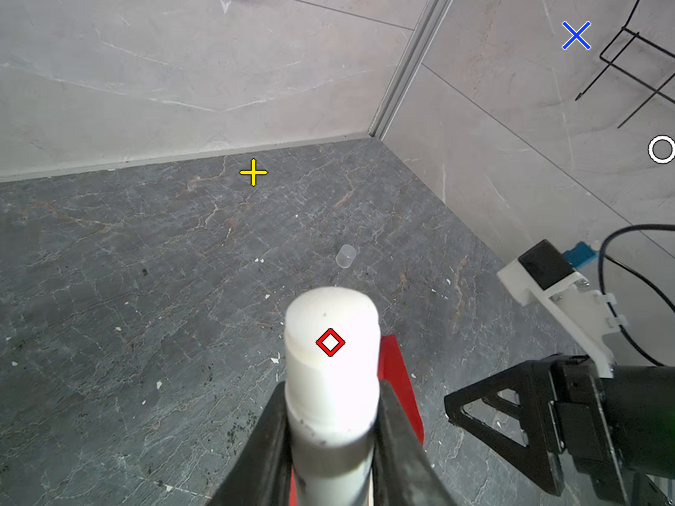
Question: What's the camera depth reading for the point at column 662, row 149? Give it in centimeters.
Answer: 43.9cm

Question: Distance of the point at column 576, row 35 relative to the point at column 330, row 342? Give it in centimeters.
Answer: 67.4cm

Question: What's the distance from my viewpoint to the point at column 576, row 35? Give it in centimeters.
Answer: 46.4cm

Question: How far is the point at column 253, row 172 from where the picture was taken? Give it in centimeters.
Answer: 49.1cm

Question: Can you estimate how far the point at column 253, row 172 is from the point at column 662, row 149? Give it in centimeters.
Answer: 65.8cm

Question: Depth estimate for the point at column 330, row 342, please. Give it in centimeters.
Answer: 6.5cm

